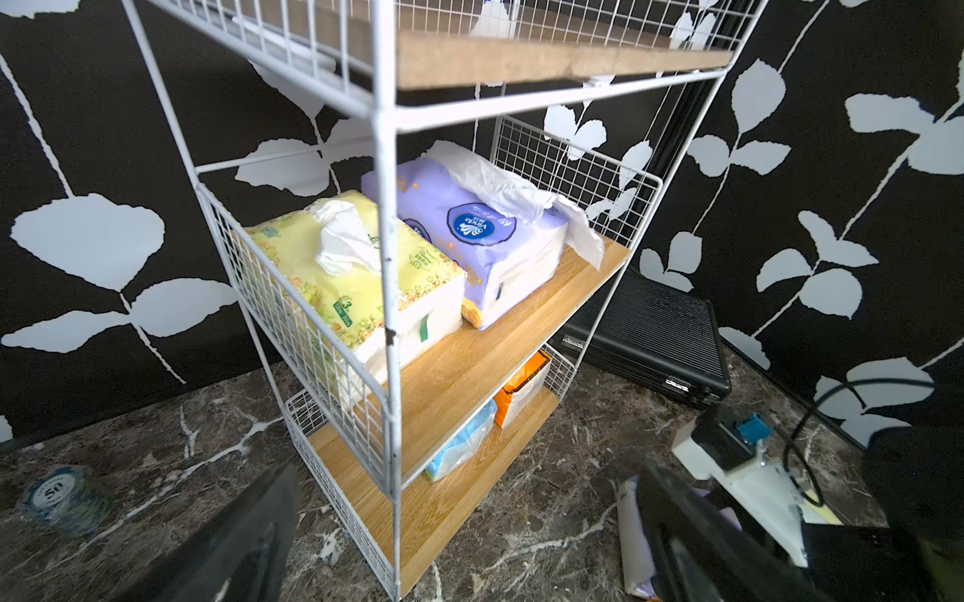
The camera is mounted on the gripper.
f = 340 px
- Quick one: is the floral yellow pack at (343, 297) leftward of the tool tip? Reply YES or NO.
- YES.
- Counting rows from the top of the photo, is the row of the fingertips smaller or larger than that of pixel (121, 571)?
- Smaller.
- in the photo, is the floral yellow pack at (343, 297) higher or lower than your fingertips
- Higher.
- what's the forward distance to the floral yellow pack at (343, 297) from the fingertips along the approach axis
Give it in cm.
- 9.4 centimeters.
